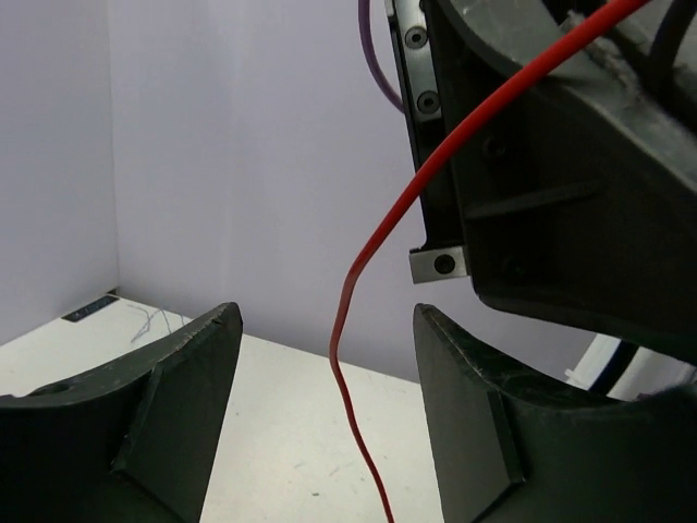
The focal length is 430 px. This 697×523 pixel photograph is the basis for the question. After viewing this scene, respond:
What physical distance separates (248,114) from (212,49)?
0.12 meters

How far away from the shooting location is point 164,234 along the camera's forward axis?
0.83m

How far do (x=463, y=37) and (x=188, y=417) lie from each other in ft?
0.35

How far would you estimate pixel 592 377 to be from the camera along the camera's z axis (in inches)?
15.91

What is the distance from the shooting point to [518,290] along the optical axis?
93mm

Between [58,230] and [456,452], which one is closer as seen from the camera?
[456,452]

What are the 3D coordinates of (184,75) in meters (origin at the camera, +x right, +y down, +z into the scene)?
(-0.262, -0.319, 0.713)

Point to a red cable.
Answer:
[436,165]

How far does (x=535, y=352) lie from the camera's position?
719 mm

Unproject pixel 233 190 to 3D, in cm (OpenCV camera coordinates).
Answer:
(-18.9, -13.4, 75.8)

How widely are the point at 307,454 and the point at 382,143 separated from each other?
1.516 feet

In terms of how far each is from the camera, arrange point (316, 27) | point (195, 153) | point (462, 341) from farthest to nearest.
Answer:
point (195, 153)
point (316, 27)
point (462, 341)

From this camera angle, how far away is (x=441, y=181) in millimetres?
123

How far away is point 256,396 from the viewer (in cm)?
64.6

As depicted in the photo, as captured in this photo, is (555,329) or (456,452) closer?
(456,452)

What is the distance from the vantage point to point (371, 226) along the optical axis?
0.71m

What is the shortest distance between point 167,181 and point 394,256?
44.1cm

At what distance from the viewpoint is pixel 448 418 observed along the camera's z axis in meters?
0.10
